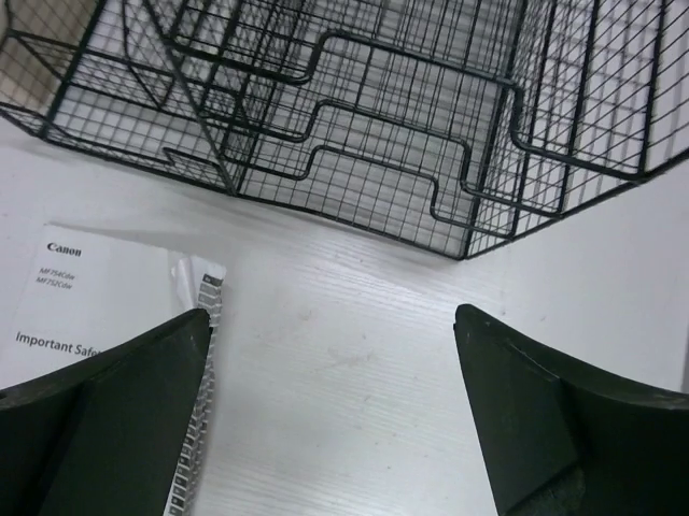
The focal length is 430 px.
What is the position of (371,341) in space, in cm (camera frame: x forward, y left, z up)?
(36.7, -2.2, -6.9)

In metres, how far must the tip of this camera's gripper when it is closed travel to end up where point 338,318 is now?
0.22

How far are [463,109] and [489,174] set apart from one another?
0.230 ft

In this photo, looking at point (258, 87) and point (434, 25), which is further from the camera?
point (434, 25)

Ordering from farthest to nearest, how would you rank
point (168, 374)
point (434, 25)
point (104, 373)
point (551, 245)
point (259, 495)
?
1. point (434, 25)
2. point (551, 245)
3. point (259, 495)
4. point (168, 374)
5. point (104, 373)

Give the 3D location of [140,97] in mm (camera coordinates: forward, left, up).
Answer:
(385, 188, 150)

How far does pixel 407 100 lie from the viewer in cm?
37.1

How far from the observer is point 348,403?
1.170ft

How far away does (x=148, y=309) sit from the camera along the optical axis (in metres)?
0.36

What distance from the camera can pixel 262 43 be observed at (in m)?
0.40

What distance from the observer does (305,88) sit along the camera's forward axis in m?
0.40

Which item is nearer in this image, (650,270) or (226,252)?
(226,252)

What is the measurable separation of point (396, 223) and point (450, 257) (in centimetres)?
5.7

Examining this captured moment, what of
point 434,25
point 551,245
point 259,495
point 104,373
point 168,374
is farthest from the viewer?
point 434,25

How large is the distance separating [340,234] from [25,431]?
32.3 cm

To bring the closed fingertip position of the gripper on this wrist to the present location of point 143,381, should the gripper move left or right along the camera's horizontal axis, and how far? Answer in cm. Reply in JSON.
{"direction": "left", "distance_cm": 4.3}

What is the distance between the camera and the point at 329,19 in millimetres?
412

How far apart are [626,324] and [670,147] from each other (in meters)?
0.19

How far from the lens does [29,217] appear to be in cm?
36.3

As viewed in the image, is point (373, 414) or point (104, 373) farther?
point (373, 414)

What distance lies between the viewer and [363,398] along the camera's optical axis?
358 mm

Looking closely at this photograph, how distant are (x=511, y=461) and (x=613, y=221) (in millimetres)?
381

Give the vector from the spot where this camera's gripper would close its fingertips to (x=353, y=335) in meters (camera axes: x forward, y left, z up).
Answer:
(0.217, -0.011, -0.045)

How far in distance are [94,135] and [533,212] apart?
36.9 cm

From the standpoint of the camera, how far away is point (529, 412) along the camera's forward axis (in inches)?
3.51

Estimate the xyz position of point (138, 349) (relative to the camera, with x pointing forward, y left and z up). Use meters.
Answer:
(0.103, 0.051, -0.022)

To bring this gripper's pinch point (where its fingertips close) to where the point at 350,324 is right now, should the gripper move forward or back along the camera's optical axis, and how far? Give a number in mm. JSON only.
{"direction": "forward", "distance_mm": 219}
